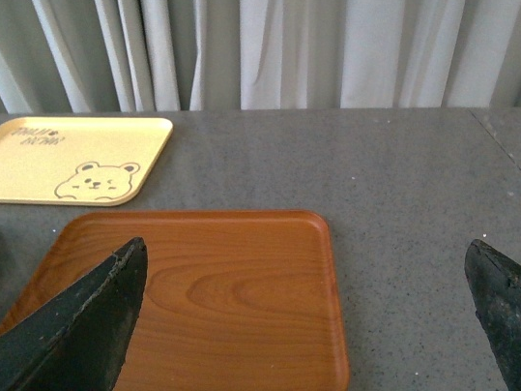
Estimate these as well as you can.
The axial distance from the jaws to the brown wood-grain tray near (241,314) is 16 cm.
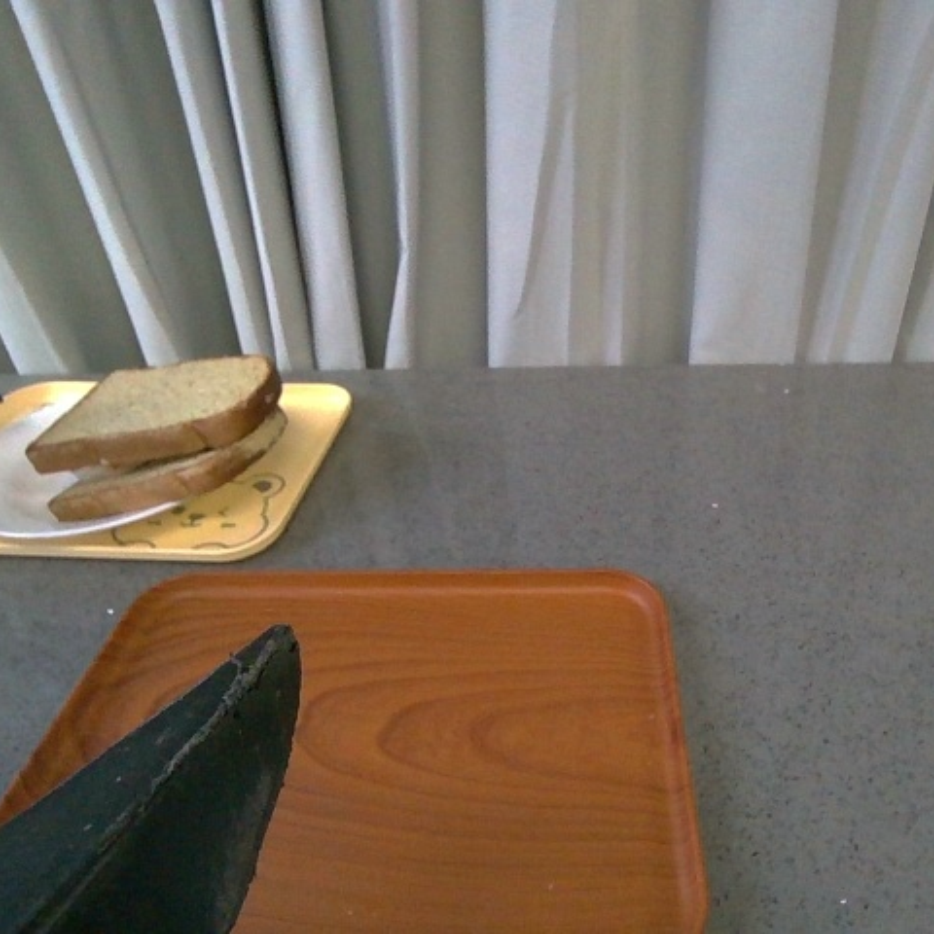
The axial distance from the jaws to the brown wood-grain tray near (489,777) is 16 cm.
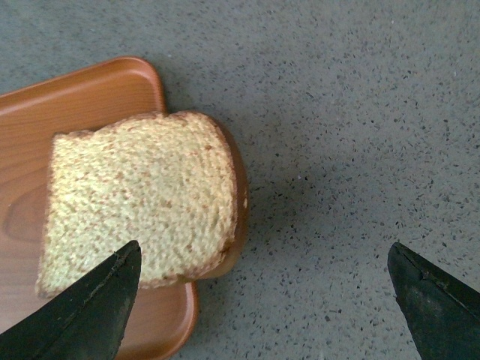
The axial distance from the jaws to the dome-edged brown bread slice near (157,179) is 8 cm.
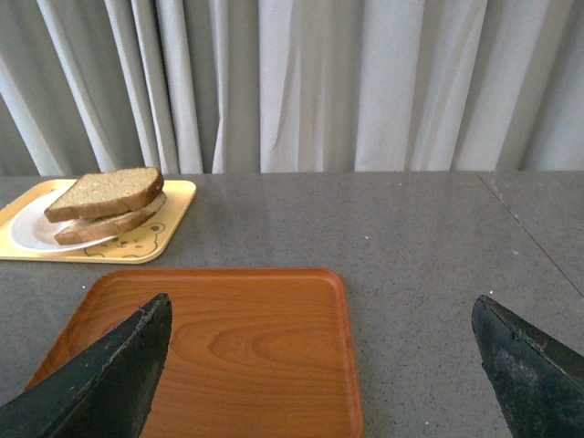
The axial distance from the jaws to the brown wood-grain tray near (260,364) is 16 cm.
